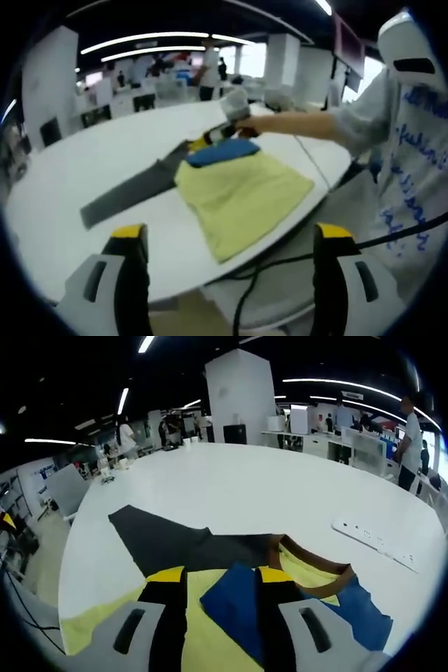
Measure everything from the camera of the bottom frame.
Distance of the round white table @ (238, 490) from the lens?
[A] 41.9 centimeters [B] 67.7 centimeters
A
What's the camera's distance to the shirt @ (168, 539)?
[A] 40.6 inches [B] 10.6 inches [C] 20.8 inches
B
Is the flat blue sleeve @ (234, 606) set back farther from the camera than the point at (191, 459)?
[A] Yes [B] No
B
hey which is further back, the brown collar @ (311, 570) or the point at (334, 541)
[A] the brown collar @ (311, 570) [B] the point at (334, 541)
B
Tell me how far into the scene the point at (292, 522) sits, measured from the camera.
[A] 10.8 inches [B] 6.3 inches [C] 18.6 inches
A
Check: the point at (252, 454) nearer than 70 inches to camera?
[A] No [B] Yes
B
